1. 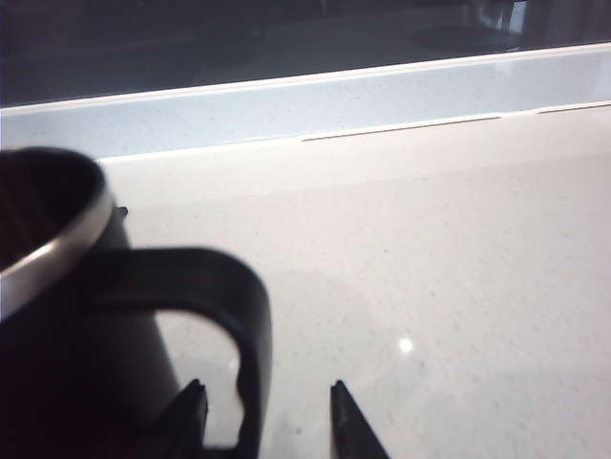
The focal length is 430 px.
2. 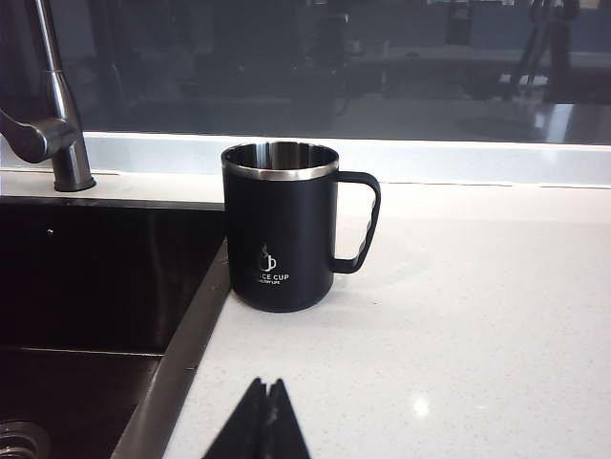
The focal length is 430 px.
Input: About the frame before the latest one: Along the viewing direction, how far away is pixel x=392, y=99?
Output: 40.8 cm
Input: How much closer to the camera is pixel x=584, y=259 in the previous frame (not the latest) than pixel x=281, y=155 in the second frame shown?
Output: 11.2 cm
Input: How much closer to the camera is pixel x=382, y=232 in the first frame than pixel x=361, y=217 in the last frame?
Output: 21.7 cm
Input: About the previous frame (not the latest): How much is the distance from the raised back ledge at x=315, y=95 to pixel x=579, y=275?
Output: 26.7 cm
